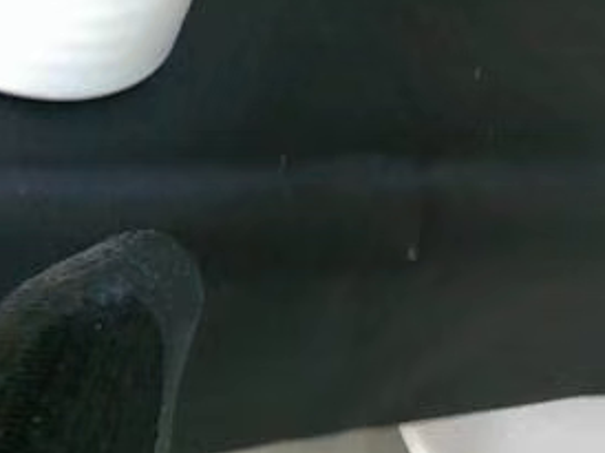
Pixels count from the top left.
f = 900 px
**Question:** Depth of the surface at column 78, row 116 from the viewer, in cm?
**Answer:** about 24.3 cm

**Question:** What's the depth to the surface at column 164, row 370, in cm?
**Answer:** about 8.6 cm

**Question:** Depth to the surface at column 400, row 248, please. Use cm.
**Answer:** about 29.4 cm

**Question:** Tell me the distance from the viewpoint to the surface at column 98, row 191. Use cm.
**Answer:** about 23.4 cm

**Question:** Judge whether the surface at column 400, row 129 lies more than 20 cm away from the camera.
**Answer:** yes

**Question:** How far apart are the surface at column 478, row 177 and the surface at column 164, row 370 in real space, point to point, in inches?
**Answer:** about 8.5 in

